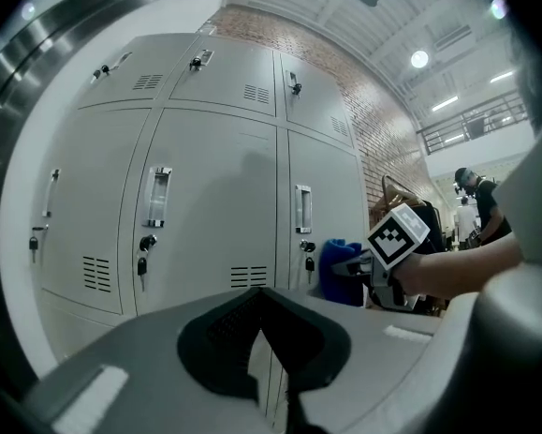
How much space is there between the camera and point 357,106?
5.291ft

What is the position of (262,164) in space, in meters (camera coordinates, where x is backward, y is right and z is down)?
(-0.285, -0.017, -0.110)

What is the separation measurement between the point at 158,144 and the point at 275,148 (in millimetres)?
244

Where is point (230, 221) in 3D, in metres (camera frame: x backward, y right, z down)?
(-0.246, -0.072, 0.008)

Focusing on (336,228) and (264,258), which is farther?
(336,228)

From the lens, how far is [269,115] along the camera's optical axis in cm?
31.0

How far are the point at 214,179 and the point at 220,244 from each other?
0.389 ft

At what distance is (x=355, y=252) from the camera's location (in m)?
0.262

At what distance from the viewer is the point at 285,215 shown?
290mm

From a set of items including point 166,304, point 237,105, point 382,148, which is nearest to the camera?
point 166,304

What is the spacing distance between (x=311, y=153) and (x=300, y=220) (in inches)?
7.13

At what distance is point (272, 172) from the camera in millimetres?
291

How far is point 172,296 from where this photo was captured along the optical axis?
0.189 meters

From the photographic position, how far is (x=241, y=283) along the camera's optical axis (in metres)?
0.238

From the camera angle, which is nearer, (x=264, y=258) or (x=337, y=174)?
(x=264, y=258)

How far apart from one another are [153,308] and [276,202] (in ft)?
1.002

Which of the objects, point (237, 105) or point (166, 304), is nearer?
point (166, 304)

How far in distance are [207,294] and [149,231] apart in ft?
0.489

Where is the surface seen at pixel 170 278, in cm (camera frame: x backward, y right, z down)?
(-19.3, -16.8, 10.4)

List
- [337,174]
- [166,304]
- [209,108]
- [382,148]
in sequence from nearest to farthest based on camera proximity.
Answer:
[166,304] → [209,108] → [337,174] → [382,148]

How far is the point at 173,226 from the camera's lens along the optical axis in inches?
8.17

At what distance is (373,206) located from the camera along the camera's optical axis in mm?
1235

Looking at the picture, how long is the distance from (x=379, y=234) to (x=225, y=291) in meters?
0.270
